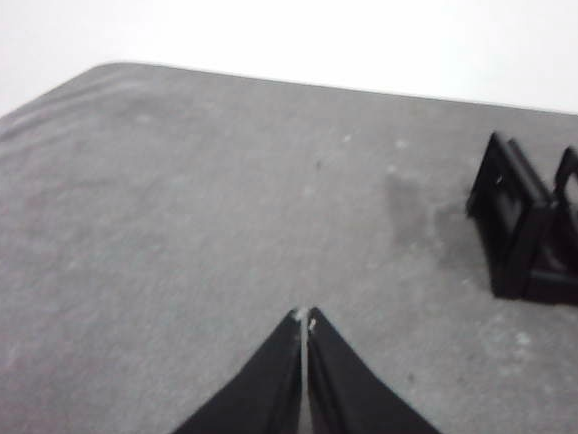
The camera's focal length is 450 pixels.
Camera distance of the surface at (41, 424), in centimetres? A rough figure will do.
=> approximately 22cm
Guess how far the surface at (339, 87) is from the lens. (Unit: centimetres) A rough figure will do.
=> approximately 71cm
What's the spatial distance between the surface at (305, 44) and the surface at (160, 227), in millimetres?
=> approximately 445mm
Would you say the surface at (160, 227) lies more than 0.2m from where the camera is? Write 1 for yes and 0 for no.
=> 1
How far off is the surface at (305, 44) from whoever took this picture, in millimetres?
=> approximately 690mm
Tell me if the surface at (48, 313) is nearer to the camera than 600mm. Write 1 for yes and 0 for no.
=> 1
